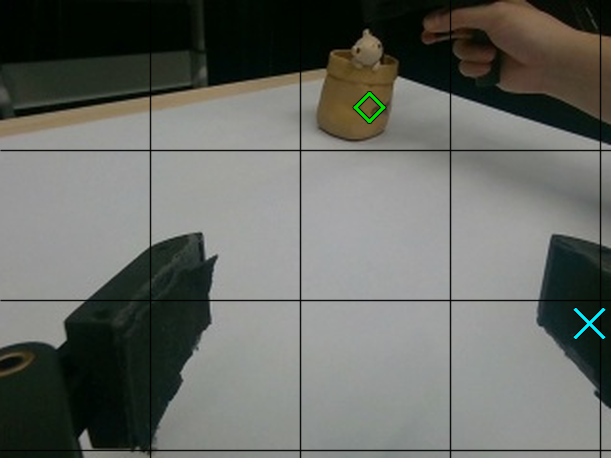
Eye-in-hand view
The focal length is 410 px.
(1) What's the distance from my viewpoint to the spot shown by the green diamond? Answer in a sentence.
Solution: It's 415 mm away.
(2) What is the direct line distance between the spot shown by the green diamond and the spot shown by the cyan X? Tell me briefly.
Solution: Roughly 364 mm in a straight line.
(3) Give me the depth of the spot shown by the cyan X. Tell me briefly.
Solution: 81 mm, roughly.
